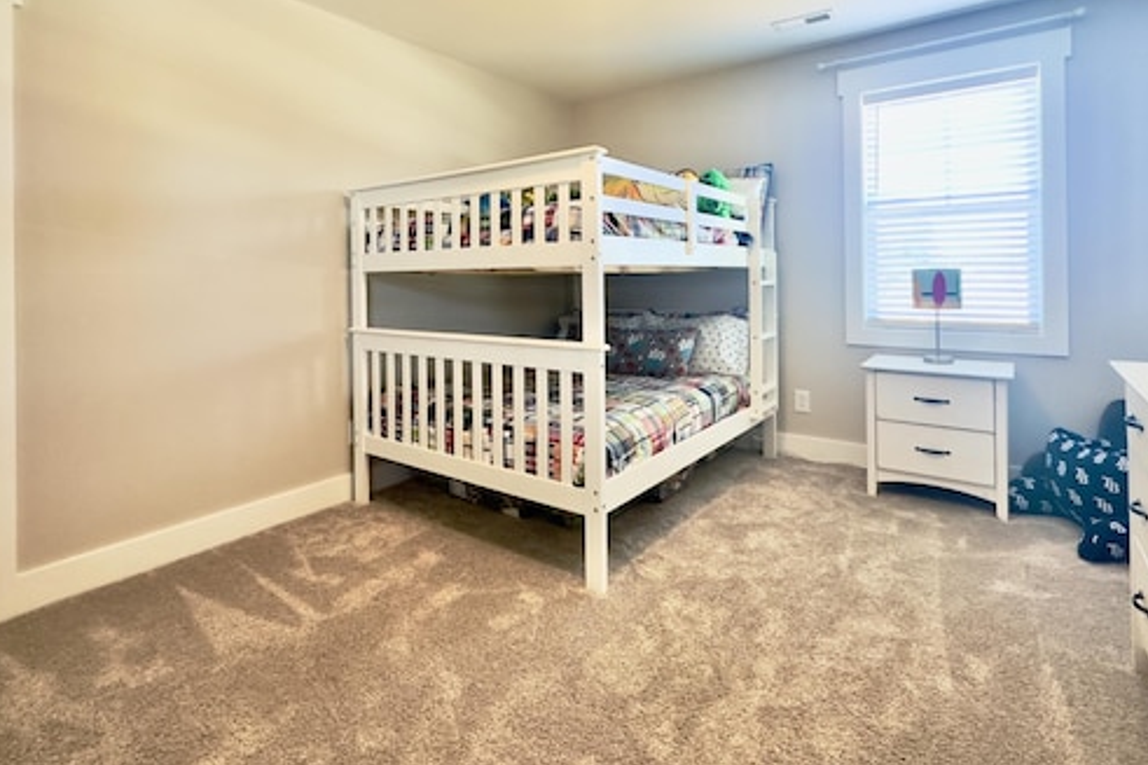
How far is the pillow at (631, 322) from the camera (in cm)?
357.0
